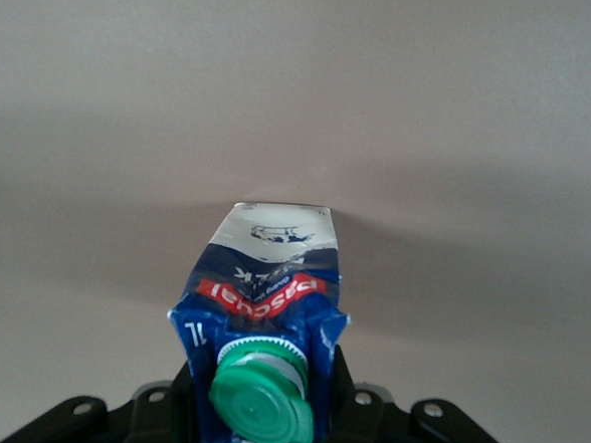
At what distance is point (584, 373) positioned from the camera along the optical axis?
0.330 metres

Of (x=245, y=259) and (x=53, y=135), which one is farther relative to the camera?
(x=53, y=135)

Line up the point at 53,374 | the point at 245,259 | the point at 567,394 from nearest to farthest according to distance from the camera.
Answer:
1. the point at 245,259
2. the point at 567,394
3. the point at 53,374

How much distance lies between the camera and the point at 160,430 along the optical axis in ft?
0.322

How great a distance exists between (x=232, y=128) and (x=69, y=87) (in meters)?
0.128

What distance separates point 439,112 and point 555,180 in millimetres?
100

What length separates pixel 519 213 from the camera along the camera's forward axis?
292mm

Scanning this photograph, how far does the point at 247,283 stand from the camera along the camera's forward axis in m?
0.169

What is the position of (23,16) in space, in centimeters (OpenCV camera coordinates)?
(-19.6, -14.8, 28.0)

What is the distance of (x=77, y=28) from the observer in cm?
27.9

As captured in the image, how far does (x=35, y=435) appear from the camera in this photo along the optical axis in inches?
3.86

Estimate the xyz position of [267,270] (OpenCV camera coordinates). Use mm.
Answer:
(-13, 24, 187)

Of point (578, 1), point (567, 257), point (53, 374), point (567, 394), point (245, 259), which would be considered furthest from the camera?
point (53, 374)

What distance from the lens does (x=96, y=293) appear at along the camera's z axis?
0.349 meters

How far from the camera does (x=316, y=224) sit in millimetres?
276

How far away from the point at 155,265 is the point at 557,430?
392mm

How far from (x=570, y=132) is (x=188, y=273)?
0.311 meters

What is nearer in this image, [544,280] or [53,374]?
[544,280]

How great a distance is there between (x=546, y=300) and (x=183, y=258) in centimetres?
30.1

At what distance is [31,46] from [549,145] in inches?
15.09

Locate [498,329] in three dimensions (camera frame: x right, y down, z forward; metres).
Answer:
(0.171, 0.092, 0.324)

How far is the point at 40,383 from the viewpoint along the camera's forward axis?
39.0 cm
